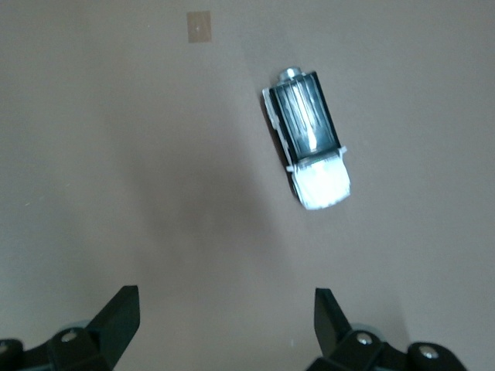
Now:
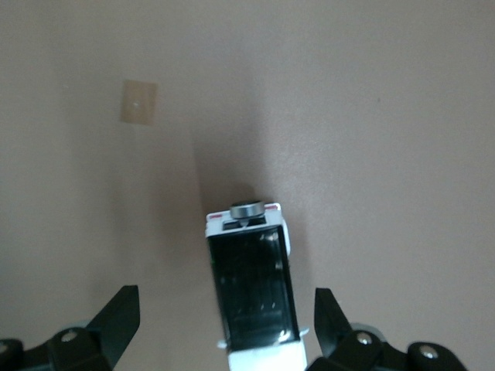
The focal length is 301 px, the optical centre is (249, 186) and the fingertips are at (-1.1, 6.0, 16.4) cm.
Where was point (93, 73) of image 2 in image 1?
[164, 12]
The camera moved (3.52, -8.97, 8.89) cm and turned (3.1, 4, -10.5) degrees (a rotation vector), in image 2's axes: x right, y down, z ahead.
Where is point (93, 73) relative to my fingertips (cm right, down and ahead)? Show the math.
In image 1: (164, 12)
Lens distortion: small
With the camera's turn undone = (164, 12) rotated by (-3.1, -4, 10.5) degrees = (176, 16)
Disparity in x = 176 - 93 = 83 px
Pixels from centre = 176 - 249 = -73 px
Depth = (focal length · move right - pixels from centre · move ahead) / disparity = (301 · 3.52 - (-73) · 8.89) / 83 = (1059.52 - (-648.97)) / 83 = 1708.49 / 83 = 20.6 cm
Right of the camera ≈ -10.8 cm
Down from the camera ≈ -7.9 cm
From the fingertips = (right, down, depth) - fingertips = (-10.8, -7.9, 20.6) - (-1.1, 6.0, 16.4) = (-9.7, -13.9, 4.2) cm
If I closed now, would that point be between the fingertips? no
